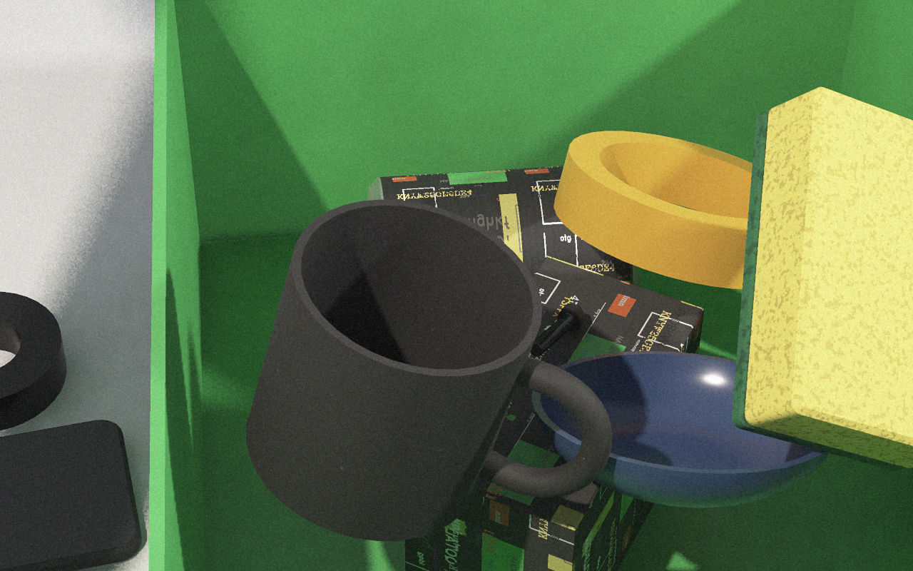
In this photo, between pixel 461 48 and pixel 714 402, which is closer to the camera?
pixel 714 402

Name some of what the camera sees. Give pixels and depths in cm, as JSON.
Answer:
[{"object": "mug", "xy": [389, 417], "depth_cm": 63.7}]

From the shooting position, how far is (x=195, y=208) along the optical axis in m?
0.913

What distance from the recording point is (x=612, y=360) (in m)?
0.756

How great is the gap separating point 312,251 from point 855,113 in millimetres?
186

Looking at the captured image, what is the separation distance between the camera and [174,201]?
0.758 metres

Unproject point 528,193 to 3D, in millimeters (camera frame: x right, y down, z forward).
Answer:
(30, -38, 853)

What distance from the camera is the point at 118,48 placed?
1050 mm

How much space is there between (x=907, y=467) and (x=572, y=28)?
272 mm

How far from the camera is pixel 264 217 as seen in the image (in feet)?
3.062

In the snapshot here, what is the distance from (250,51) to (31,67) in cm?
21.3

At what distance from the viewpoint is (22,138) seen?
3.271 ft

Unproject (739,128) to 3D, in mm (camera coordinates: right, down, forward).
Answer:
(128, -71, 925)

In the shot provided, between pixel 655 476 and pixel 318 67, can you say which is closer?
pixel 655 476

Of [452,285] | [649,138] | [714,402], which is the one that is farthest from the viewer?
[649,138]

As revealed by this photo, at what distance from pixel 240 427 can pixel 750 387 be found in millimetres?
269

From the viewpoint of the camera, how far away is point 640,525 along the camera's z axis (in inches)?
32.11

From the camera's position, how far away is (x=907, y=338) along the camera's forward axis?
67.0cm
